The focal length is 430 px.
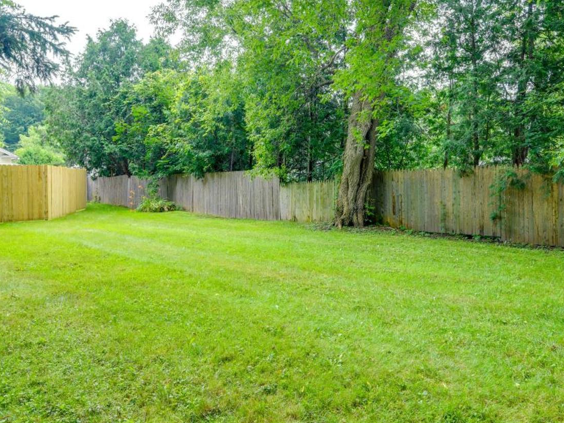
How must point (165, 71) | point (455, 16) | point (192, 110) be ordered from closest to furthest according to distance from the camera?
point (455, 16) < point (192, 110) < point (165, 71)

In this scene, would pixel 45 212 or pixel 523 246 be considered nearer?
pixel 523 246

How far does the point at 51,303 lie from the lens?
12.9 ft

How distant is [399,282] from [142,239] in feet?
16.6

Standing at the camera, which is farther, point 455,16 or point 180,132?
point 180,132

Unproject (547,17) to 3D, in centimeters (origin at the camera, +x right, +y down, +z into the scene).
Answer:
(482, -355, 749)

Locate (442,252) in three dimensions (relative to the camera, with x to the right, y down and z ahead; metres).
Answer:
(2.50, 0.61, 6.75)

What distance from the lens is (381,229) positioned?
32.4 ft

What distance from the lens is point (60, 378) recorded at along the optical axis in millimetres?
2544

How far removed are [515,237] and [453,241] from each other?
1103mm

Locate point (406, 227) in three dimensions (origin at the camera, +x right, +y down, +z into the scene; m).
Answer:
(2.84, 0.31, 9.79)

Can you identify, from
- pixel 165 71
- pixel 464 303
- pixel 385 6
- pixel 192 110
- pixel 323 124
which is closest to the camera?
pixel 464 303

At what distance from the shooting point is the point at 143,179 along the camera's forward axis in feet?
58.8

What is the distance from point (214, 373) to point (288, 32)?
7.78 meters

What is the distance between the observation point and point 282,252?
22.0ft

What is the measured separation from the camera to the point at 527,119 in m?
7.78

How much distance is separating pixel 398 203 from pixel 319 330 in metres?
7.21

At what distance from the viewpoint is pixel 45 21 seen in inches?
121

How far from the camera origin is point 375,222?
34.6ft

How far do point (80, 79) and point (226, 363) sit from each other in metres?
20.7

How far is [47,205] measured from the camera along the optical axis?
42.4ft

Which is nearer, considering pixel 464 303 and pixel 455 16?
pixel 464 303

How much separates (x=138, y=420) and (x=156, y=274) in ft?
9.84
